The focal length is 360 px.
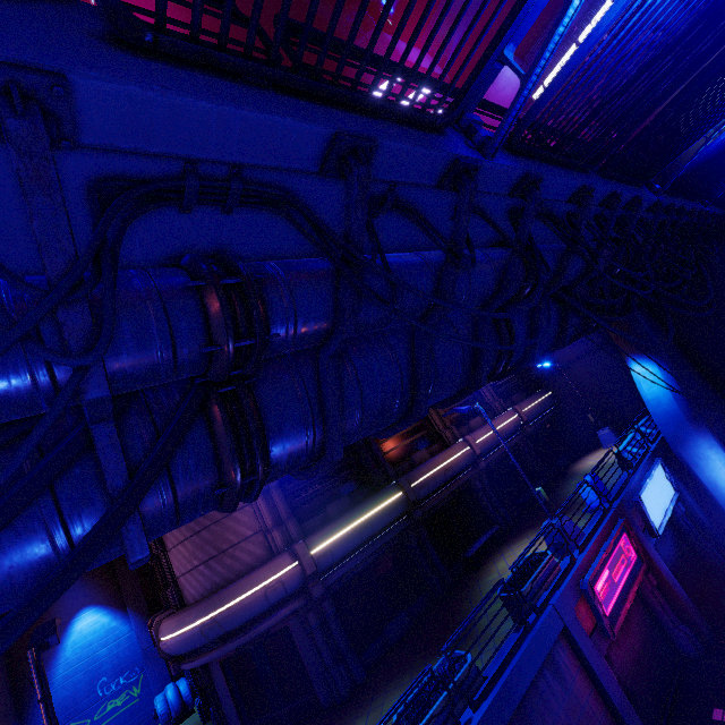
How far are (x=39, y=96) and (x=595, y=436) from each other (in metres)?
27.6

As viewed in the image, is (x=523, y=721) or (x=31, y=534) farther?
(x=523, y=721)

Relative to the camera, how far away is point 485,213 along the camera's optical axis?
4746 millimetres

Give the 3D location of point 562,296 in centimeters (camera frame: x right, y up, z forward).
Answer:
(419, 139, 759)

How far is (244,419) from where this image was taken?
3438 mm

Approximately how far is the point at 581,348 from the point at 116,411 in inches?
1007

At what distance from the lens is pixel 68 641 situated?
18312mm

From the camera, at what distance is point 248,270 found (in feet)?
9.49

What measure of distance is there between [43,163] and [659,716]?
17.3 meters

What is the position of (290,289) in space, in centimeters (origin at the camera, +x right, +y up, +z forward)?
(-61, 62, 309)

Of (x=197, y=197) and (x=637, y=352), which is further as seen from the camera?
(x=637, y=352)

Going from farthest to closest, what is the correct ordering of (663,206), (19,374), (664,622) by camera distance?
(664,622) > (663,206) > (19,374)

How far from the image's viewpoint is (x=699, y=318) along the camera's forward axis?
19391 millimetres

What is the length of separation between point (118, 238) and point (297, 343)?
1555 mm

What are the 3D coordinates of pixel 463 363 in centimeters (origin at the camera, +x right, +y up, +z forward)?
(160, -1, 572)

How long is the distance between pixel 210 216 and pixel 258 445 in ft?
6.64

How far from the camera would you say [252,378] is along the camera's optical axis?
11.9 ft

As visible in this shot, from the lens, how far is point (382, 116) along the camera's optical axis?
10.1ft

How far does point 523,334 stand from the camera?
696 centimetres

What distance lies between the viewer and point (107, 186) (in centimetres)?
219

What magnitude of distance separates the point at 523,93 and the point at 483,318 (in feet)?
9.40

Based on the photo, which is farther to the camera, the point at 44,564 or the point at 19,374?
the point at 44,564

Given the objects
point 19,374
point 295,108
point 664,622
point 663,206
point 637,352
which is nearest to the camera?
point 19,374
